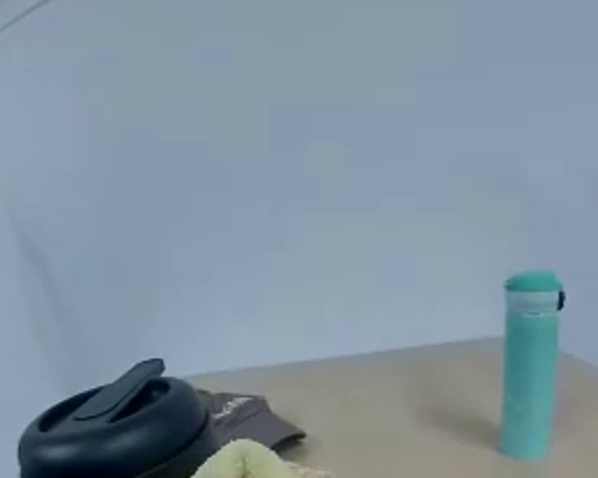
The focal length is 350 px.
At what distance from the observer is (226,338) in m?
0.984

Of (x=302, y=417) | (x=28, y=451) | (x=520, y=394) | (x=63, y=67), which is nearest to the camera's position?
(x=28, y=451)

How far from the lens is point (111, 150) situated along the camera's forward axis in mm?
1041

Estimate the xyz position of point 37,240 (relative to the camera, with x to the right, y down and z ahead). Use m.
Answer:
(-0.877, -0.052, 1.050)

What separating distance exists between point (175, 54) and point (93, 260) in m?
0.680

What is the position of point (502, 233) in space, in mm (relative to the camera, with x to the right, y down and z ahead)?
(555, -43, 926)

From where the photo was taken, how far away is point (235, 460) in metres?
0.083

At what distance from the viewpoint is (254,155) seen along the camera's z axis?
1.002 meters

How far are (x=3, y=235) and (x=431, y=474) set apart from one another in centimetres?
145.9

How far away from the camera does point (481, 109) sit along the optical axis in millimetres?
951

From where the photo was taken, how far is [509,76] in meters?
0.950

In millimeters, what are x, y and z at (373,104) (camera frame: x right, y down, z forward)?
(199, -368, 979)

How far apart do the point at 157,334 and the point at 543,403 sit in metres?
0.999

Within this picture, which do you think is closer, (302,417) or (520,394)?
(520,394)

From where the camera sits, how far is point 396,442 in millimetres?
433

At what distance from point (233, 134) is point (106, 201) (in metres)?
0.433

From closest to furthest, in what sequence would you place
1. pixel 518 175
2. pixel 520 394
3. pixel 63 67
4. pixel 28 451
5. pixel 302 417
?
pixel 28 451, pixel 520 394, pixel 302 417, pixel 518 175, pixel 63 67

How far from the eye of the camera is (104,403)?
136 millimetres

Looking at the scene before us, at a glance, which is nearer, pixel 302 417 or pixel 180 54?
pixel 302 417

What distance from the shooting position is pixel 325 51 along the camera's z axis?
100.2 cm

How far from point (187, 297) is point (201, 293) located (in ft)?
0.153

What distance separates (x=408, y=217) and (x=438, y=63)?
0.447 meters
